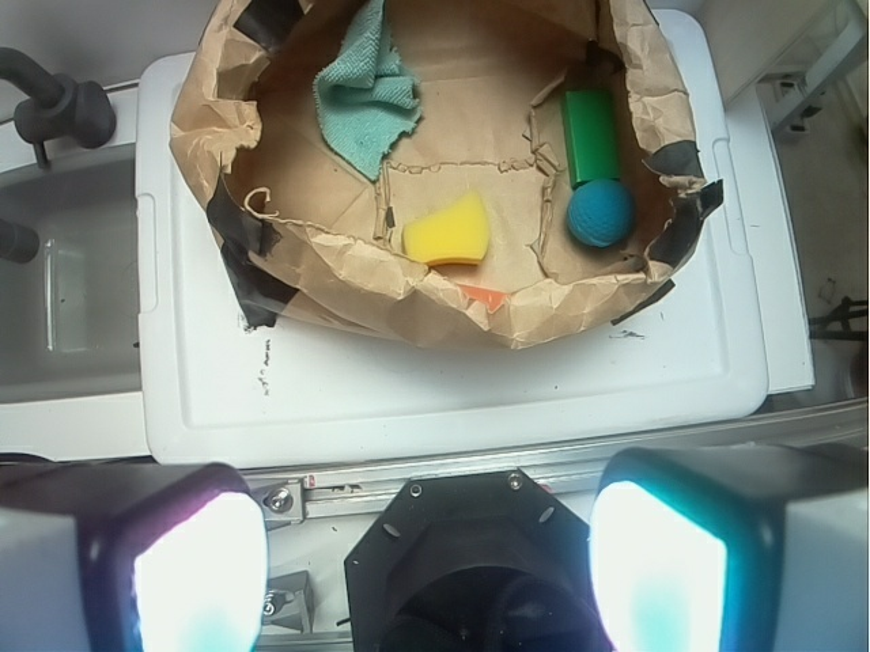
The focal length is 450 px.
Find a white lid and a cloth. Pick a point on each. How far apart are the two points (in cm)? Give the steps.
White lid: pixel (449, 387), depth: about 29.9 cm
Cloth: pixel (369, 88), depth: about 29.2 cm
Difference in the image plane: about 20.6 cm
Depth difference = 29.9 - 29.2 = 0.7 cm
Distance = sqrt(difference in the image plane^2 + depth difference^2) = sqrt(20.6^2 + 0.7^2) = 20.6 cm
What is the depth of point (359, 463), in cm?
30.1
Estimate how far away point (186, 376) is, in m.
0.307
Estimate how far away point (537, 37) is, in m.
0.297
